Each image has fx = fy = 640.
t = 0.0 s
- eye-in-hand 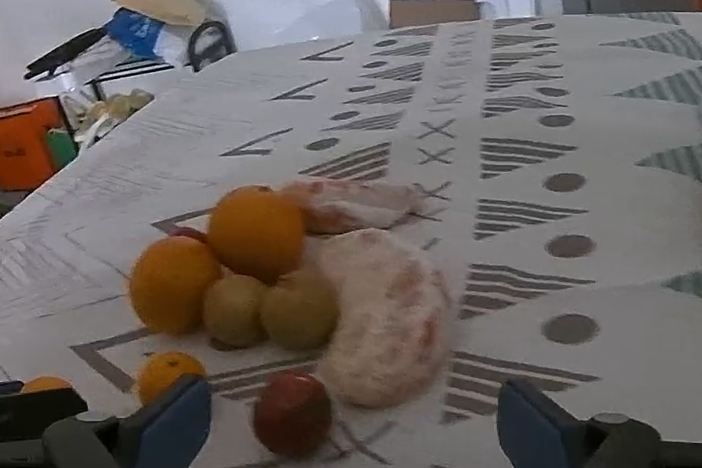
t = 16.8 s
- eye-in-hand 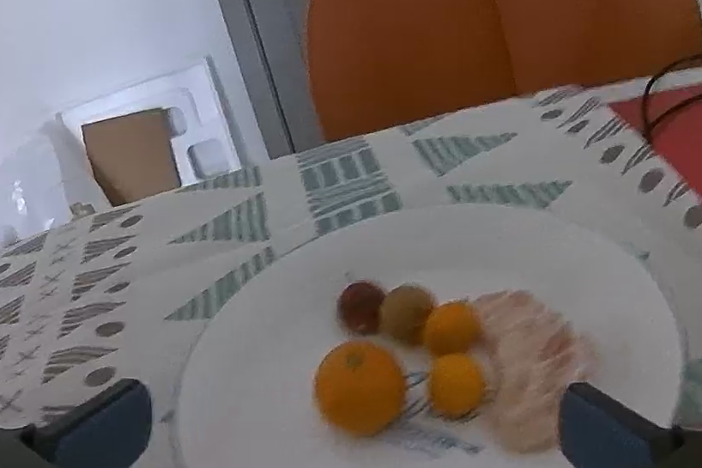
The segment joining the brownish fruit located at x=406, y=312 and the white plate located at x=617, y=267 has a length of 3.8 inches.
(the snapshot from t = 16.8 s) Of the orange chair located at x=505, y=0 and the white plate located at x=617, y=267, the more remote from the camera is the orange chair.
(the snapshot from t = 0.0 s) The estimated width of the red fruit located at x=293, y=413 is 1.0 inches.
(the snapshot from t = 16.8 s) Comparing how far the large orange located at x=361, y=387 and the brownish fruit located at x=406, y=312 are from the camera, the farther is the brownish fruit.
